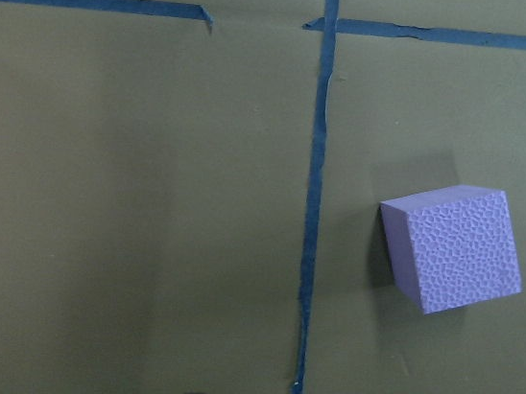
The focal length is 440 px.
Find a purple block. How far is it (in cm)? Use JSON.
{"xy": [449, 235], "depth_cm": 25.7}
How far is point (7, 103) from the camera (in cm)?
29.7
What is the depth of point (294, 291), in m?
0.31
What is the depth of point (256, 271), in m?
0.31
